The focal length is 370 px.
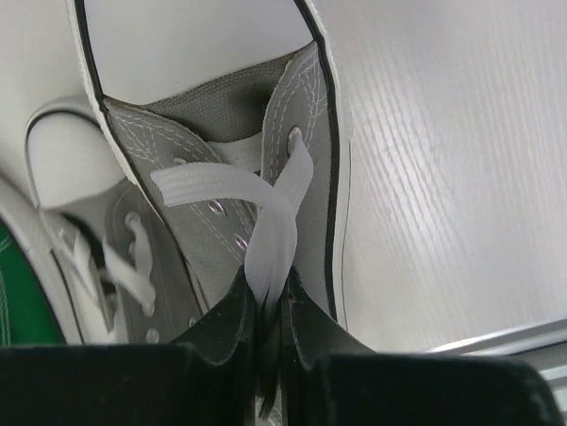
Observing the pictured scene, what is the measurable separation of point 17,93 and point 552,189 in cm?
35.1

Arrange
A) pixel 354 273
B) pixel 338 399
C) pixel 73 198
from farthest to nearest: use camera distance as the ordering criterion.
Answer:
pixel 354 273, pixel 73 198, pixel 338 399

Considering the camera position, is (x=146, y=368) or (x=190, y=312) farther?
(x=190, y=312)

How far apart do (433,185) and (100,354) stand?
23.6 centimetres

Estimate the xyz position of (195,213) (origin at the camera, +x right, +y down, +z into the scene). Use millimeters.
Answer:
(-31, 0, 130)

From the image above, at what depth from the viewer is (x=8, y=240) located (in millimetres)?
236

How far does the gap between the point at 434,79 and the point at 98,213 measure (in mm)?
212

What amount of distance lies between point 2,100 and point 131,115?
0.188 meters

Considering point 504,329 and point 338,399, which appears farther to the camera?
point 504,329

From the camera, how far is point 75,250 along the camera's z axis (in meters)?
0.209

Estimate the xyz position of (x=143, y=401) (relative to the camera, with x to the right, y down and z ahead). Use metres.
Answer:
(-0.012, 0.016, 0.030)

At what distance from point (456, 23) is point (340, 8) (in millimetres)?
67

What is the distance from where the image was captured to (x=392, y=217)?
0.804 ft

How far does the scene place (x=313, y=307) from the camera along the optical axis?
3.87 inches

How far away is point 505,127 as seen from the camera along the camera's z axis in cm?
22.6

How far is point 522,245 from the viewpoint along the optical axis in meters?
0.244

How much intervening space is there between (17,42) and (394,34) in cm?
23.3

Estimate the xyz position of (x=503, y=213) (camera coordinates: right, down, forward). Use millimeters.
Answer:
(143, 1, 240)

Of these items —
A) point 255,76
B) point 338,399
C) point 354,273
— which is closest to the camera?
point 338,399

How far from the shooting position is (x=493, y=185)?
0.772 feet

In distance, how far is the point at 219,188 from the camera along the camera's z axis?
0.371ft

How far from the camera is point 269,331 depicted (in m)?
0.089
